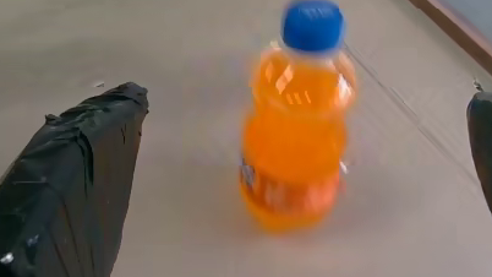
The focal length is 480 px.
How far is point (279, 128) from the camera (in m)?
0.242
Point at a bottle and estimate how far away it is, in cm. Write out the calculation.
Position in the image: (302, 85)
Opposite edges: (252, 107), (345, 121)
Span in pixels = √((345 - 252)² + (121 - 107)²) = 94 px
Physical span ≈ 4.8 cm
Distance = focal length × physical span / span in pixels = 480 × 4.8 / 94 = 24.5 cm
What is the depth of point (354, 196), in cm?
31.2
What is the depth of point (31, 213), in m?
0.060
